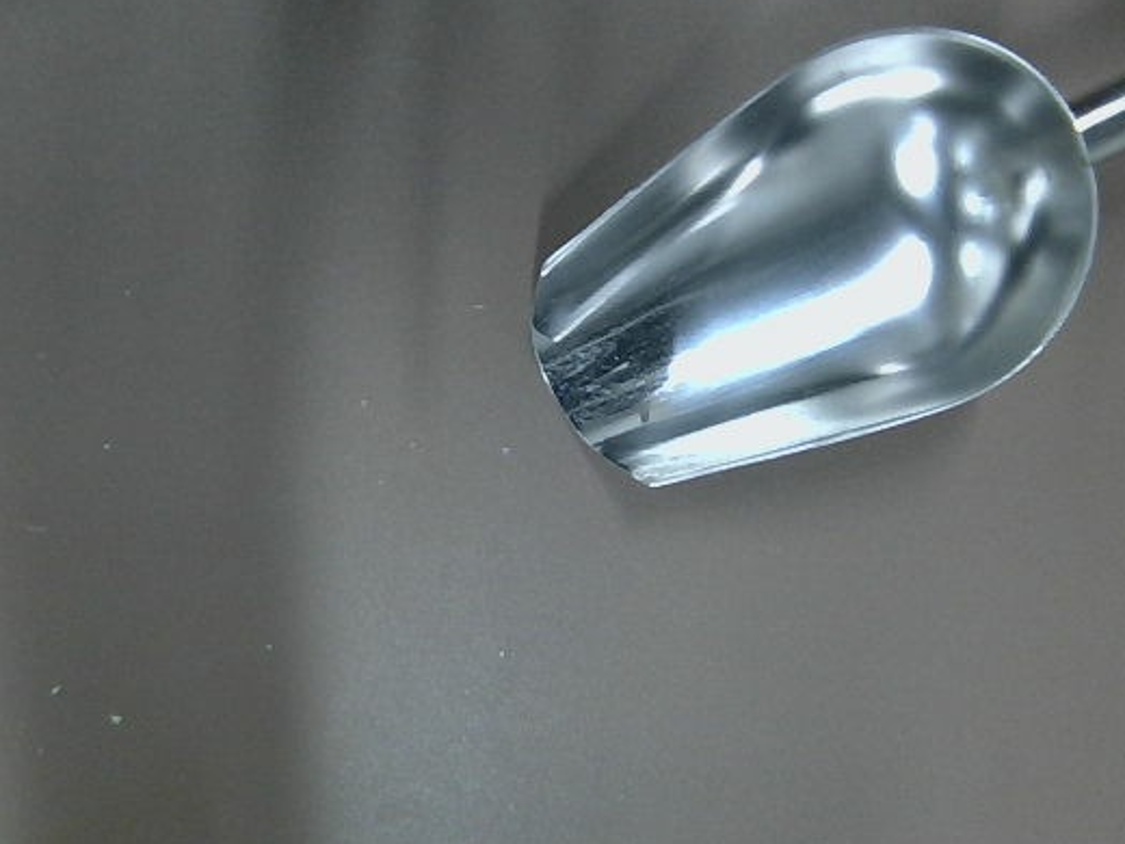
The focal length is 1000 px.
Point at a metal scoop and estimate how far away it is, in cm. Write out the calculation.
Position in the image: (823, 256)
Edge pixels: (846, 43), (955, 406)
Size in pixels = sqrt((955 - 846)^2 + (406 - 43)^2) = 379 px
Real size: about 10.0 cm
Distance from the camera = focal length * real size / size in pixels = 1000 * 10.0 / 379 = 26.4 cm
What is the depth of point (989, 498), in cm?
31.3
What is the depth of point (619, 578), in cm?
31.0
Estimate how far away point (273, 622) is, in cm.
30.4
